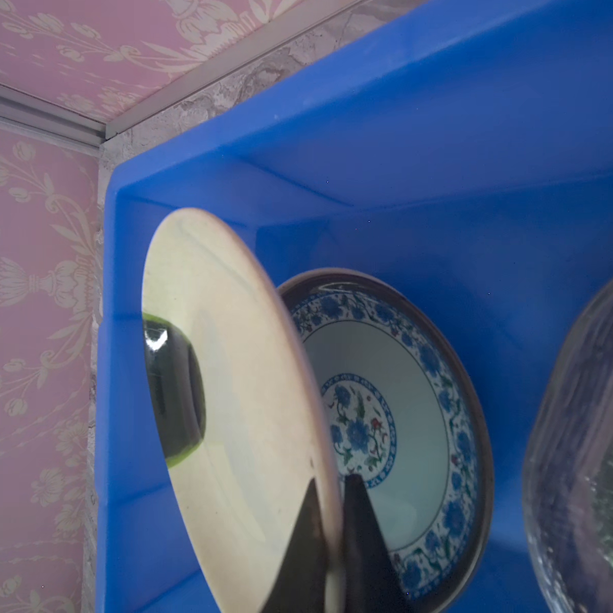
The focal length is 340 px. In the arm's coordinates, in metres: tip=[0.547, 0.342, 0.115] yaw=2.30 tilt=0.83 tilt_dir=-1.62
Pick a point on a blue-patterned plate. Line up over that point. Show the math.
Blue-patterned plate: at (409, 437)
Where the gripper would land: (432, 435)
Offset right in the image ≈ -0.011 m
Offset up in the image ≈ -0.003 m
Image right, in the arm's axes = (cos(yaw), sin(yaw)) = (cos(2.30), sin(2.30)) = (-0.666, 0.746)
Image up, in the arm's axes = (-sin(yaw), cos(yaw)) = (-0.746, -0.666)
Move = offset right · image right + offset up · image up = -0.011 · (-0.666, 0.746) + (-0.003) · (-0.746, -0.666) = (0.010, -0.006) m
New position = tip + move = (0.547, 0.342) + (0.010, -0.006) = (0.557, 0.336) m
Length of the move = √(0.010² + (-0.006)²) = 0.012 m
Already lined up (within 0.02 m)? 0.012 < 0.02, so yes
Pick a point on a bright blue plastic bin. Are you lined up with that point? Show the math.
Bright blue plastic bin: at (501, 145)
Where the gripper would land: (432, 435)
Offset right in the image ≈ 0.038 m
Offset up in the image ≈ 0.099 m
Image right, in the arm's axes = (cos(yaw), sin(yaw)) = (cos(2.30), sin(2.30)) = (-0.666, 0.746)
Image up, in the arm's axes = (-sin(yaw), cos(yaw)) = (-0.746, -0.666)
Move = offset right · image right + offset up · image up = 0.038 · (-0.666, 0.746) + 0.099 · (-0.746, -0.666) = (-0.099, -0.038) m
New position = tip + move = (0.547, 0.342) + (-0.099, -0.038) = (0.448, 0.304) m
Length of the move = √((-0.099)² + (-0.038)²) = 0.106 m
Lined up (within 0.02 m)? 0.106 ≥ 0.02, so no
